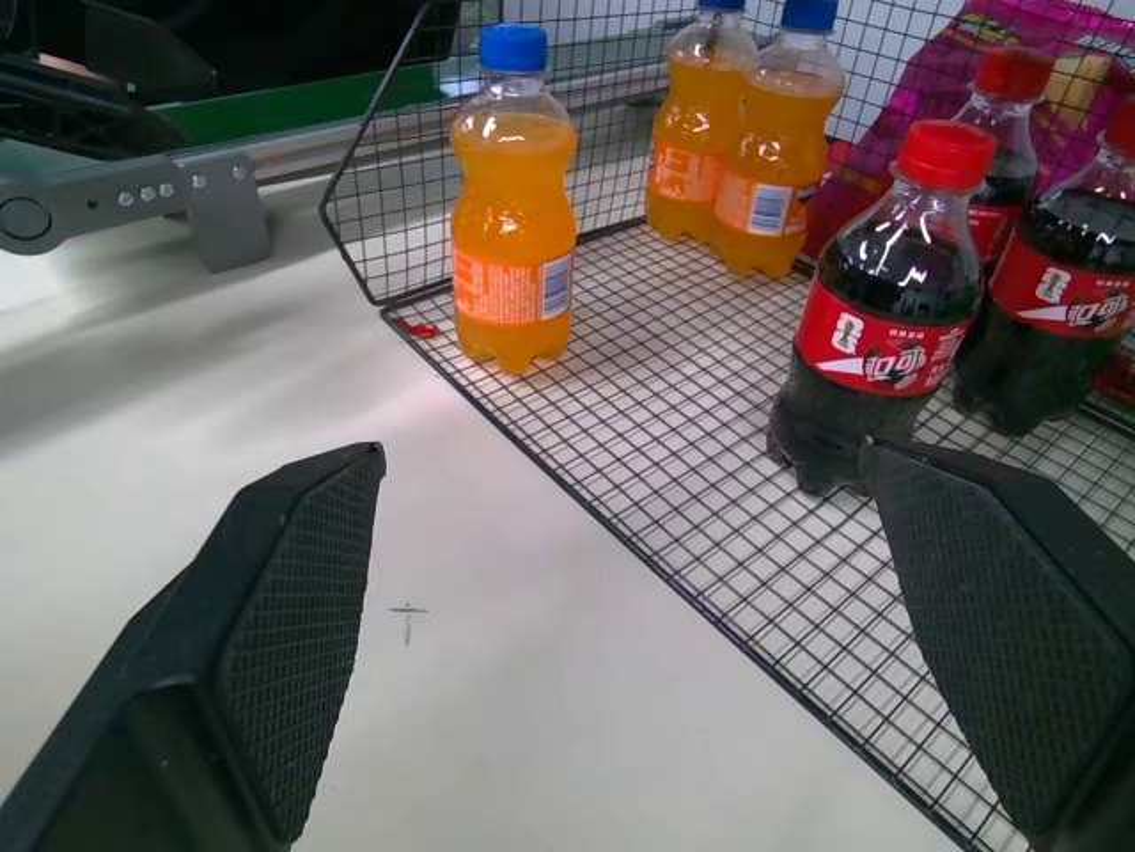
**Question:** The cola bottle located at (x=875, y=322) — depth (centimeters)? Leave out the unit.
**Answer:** 26.2

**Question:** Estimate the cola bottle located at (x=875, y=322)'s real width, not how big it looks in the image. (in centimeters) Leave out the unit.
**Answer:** 5.9

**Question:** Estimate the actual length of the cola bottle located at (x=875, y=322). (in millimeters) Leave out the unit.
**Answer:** 152

